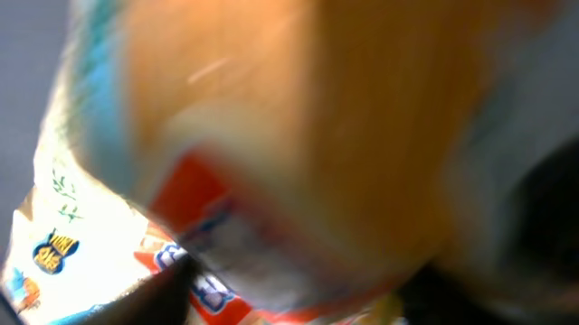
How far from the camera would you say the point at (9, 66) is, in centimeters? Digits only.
11.3
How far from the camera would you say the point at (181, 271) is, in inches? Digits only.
3.4
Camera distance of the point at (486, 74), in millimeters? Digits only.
90
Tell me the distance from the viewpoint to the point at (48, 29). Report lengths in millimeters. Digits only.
107
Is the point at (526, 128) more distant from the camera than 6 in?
No.
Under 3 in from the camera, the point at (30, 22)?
No.
